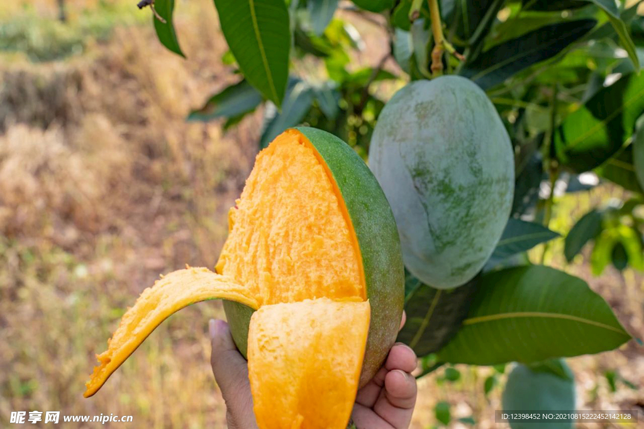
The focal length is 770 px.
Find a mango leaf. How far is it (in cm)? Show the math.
Location: (533, 319)
Endpoints: (438, 352), (610, 312)
Span in the image = √((610 - 438)² + (352 - 312)²) = 177 px
True span ≈ 11.0 cm
Depth = focal length · true span / span in the image = 770 · 11.0 / 177 = 47.9 cm
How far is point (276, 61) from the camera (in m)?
0.42
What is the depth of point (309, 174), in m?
0.36
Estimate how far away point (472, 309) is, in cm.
50.9
